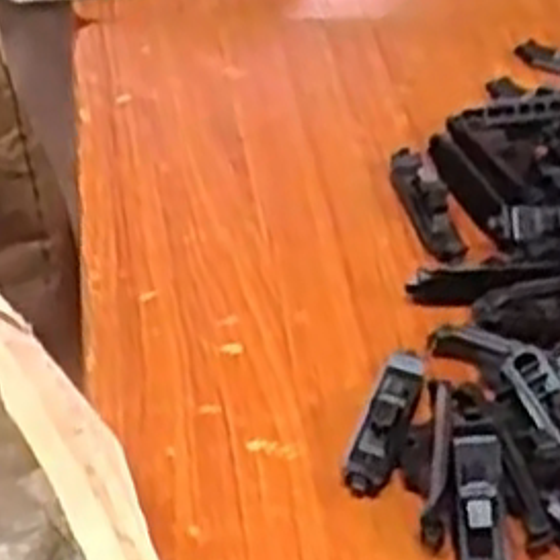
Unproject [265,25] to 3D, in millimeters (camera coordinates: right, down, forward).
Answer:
(-9, -152, 757)

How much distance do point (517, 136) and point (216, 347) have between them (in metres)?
0.213

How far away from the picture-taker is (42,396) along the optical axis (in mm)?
371

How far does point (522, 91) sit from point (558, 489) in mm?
291

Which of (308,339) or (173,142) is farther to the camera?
(173,142)

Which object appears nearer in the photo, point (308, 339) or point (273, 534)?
point (273, 534)

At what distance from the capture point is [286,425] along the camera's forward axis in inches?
20.22

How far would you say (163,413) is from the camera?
0.517 m

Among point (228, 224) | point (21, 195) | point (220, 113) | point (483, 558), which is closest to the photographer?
point (483, 558)

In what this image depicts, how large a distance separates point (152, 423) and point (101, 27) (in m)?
0.296

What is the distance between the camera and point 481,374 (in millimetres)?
544

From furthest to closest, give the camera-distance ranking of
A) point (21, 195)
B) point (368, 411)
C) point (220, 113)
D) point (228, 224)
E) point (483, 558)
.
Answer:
point (21, 195), point (220, 113), point (228, 224), point (368, 411), point (483, 558)

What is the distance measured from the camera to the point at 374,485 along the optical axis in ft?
1.610

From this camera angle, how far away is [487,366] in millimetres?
543

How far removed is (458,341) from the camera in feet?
1.797

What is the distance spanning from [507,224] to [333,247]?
0.082 meters

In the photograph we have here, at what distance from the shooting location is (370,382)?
1.733 feet

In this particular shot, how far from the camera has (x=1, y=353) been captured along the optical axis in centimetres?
36.5

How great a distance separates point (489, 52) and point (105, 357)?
1.029ft

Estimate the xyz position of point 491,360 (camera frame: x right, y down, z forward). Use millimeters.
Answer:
(90, 34, 544)

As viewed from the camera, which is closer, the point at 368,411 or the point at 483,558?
the point at 483,558

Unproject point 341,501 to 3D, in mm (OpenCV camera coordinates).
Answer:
(24, 86, 487)

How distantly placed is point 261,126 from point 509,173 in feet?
0.431
